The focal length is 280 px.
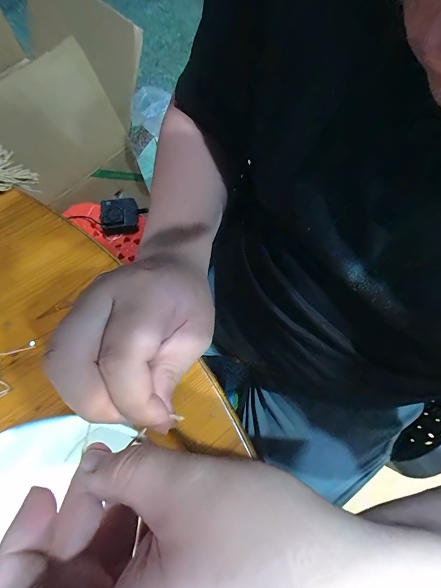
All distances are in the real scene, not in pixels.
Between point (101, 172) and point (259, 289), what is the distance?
2.103 ft

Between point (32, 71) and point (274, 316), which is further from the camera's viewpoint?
point (32, 71)

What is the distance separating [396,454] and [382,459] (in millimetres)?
23

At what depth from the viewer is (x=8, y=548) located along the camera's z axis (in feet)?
0.33

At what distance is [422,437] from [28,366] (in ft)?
1.66

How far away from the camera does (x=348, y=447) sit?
1.273 ft

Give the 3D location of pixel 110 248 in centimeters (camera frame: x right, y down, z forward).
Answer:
(-25.0, -10.2, 63.6)

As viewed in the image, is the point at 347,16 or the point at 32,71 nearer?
the point at 347,16

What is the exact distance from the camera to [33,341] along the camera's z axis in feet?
0.98

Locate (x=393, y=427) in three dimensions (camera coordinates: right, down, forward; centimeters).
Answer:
(23.7, 18.3, 38.6)

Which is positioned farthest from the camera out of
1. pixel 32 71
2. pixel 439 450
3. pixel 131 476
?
pixel 32 71

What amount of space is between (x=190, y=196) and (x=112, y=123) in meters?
0.82

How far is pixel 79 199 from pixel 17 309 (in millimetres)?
530

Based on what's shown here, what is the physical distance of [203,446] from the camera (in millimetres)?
270

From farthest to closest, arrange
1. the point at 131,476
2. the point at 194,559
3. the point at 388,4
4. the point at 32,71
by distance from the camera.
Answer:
1. the point at 32,71
2. the point at 388,4
3. the point at 131,476
4. the point at 194,559

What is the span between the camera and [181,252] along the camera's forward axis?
233 millimetres

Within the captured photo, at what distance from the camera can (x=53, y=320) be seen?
30.9 centimetres

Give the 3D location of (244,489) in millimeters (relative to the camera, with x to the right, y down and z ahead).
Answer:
(9, 70, 101)

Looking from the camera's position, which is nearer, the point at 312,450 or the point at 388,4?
the point at 388,4

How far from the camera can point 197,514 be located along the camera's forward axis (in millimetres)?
96

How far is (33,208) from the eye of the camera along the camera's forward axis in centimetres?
34.5

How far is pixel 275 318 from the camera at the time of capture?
0.32 m

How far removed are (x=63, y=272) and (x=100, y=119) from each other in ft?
2.44
